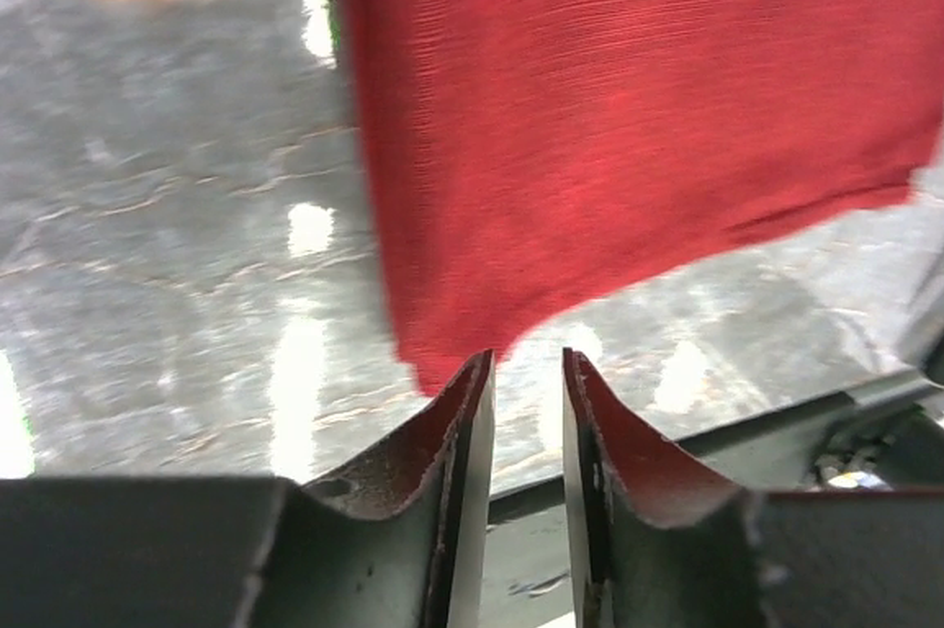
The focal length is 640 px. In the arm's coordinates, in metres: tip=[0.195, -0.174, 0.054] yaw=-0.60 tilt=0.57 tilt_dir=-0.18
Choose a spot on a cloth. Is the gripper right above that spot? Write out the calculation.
Cloth: at (615, 87)
Where the gripper would land: (449, 273)
Offset right in the image ≈ 0.054 m
Offset up in the image ≈ 0.042 m
Image right, in the arm's axes = (cos(yaw), sin(yaw)) = (cos(-0.60), sin(-0.60)) = (0.825, -0.565)
Image up, in the arm's axes = (-sin(yaw), cos(yaw)) = (0.565, 0.825)
Move = offset right × image right + offset up × image up = 0.054 × (0.825, -0.565) + 0.042 × (0.565, 0.825) = (0.068, 0.004) m
Target = tip + move = (0.195, -0.174) + (0.068, 0.004) = (0.263, -0.170) m
Length of the move = √(0.068² + 0.004²) = 0.068 m
Lined up (within 0.02 m)? 0.068 ≥ 0.02, so no
